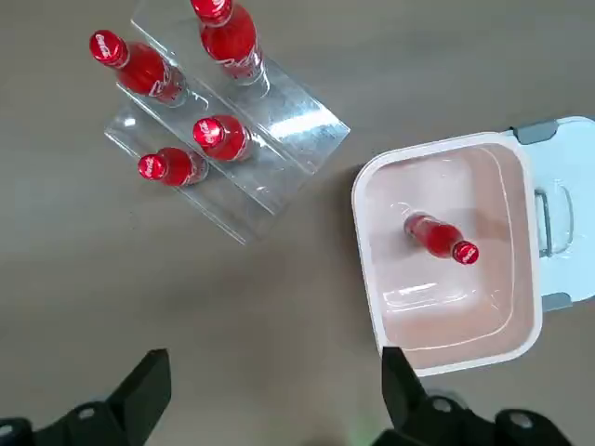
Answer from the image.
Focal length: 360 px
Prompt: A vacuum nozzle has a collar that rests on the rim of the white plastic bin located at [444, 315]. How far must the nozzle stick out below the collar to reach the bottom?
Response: 137 mm

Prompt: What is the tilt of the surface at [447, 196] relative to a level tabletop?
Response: 0°

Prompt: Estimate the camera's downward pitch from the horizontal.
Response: 79°

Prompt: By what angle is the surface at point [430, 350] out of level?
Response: 78°

